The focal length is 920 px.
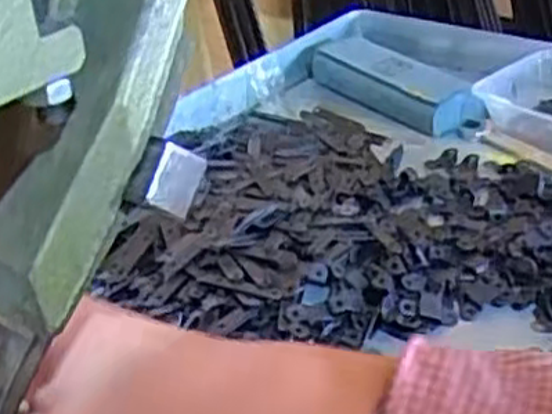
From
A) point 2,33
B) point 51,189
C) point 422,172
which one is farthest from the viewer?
point 422,172

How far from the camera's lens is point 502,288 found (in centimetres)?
51.9

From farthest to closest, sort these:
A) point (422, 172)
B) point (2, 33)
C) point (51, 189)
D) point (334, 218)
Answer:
point (422, 172), point (334, 218), point (51, 189), point (2, 33)

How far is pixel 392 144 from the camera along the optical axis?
690mm

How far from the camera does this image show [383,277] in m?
0.51

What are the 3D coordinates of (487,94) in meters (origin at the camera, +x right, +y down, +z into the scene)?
(0.166, -0.088, 0.711)

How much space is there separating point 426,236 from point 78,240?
324 millimetres

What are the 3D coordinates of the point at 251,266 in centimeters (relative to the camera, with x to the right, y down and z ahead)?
(-1.4, 3.4, 53.3)

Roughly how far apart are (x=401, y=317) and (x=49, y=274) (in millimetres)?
268

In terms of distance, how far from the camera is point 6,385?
0.955 ft

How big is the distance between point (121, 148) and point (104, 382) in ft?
0.34

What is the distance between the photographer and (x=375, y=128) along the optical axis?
28.58 inches

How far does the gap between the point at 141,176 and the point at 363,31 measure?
0.60 m

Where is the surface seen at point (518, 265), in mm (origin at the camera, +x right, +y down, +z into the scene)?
(141, 34, 528)

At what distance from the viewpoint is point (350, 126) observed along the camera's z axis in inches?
28.74

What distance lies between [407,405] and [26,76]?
0.17 m

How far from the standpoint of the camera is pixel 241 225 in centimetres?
57.2

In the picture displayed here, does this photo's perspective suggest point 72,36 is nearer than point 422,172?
Yes

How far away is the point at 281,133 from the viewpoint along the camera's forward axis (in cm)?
71.8

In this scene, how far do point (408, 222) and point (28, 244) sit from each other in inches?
13.67

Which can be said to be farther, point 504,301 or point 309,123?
point 309,123

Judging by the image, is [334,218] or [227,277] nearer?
[227,277]

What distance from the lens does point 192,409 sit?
1.091 ft
